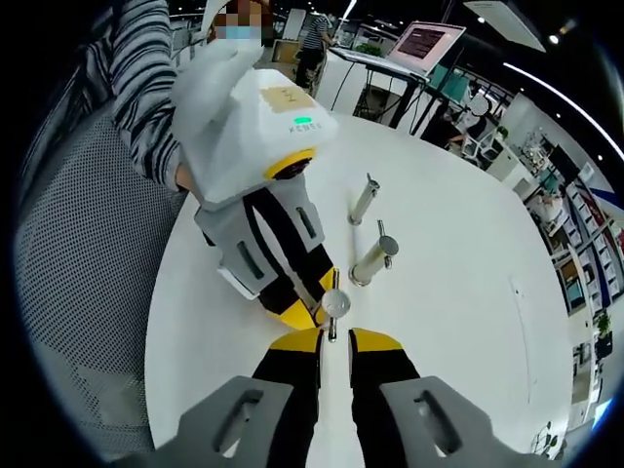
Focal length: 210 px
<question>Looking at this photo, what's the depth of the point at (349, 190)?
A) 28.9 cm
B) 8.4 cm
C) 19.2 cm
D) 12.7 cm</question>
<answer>A</answer>
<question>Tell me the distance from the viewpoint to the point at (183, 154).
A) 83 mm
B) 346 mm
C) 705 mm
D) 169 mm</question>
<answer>A</answer>
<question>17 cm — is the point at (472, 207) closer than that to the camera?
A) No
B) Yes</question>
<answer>A</answer>
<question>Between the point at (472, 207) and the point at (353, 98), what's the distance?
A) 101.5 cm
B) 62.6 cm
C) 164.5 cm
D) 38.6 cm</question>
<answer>C</answer>
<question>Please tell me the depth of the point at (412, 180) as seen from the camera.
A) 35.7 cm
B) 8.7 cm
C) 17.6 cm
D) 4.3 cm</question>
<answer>A</answer>
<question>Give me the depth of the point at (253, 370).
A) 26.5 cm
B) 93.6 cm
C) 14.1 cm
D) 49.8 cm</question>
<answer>C</answer>
